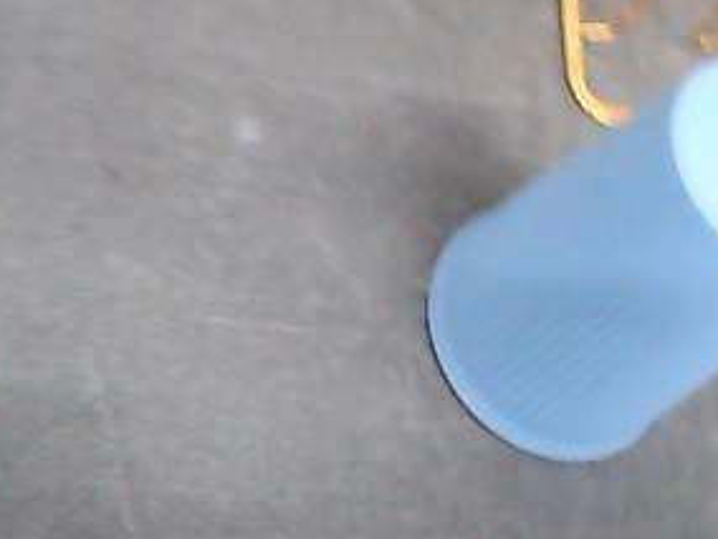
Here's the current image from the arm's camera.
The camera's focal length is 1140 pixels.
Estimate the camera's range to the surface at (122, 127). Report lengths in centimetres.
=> Estimated at 33.5 centimetres.
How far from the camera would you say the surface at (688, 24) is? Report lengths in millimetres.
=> That's 429 millimetres.
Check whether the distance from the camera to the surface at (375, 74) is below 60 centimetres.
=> yes
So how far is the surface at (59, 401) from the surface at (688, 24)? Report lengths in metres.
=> approx 0.271 metres
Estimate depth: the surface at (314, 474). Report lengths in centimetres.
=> Estimated at 30.9 centimetres.
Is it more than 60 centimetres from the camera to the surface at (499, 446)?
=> no
